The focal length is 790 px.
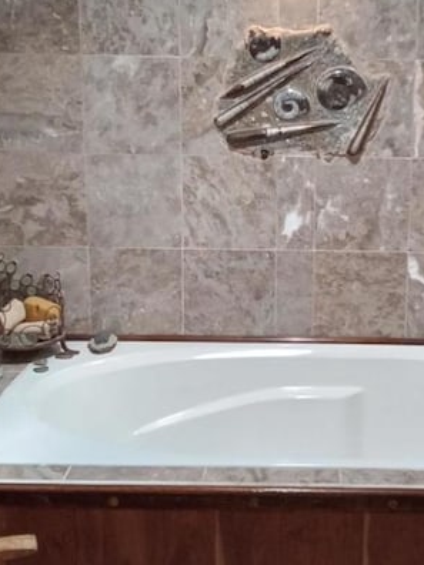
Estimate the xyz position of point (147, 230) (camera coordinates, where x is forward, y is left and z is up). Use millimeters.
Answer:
(2862, 227, 191)

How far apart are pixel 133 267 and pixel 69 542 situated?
3.79 ft

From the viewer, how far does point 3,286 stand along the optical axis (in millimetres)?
2863

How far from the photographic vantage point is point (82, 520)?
194 cm

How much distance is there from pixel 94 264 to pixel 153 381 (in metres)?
0.48

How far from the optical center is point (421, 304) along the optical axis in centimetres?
281

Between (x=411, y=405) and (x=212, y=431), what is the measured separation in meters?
0.70

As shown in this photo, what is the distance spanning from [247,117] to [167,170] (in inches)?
13.4

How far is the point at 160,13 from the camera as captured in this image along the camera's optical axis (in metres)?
2.66

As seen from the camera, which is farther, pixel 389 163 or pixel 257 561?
pixel 389 163

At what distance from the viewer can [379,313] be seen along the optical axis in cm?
284

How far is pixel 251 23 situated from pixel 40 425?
1.46 m

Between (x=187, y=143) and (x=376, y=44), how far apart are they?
738 mm

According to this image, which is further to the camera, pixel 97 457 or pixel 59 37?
pixel 59 37

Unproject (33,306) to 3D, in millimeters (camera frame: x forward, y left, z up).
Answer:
(2796, 606, -75)

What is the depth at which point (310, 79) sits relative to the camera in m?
2.65

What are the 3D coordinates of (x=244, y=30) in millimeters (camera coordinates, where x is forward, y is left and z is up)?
(2640, -112, 864)

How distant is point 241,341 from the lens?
289 cm

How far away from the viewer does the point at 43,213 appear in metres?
2.89

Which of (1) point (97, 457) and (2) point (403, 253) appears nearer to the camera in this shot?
(1) point (97, 457)

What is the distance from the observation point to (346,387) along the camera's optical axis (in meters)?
2.78
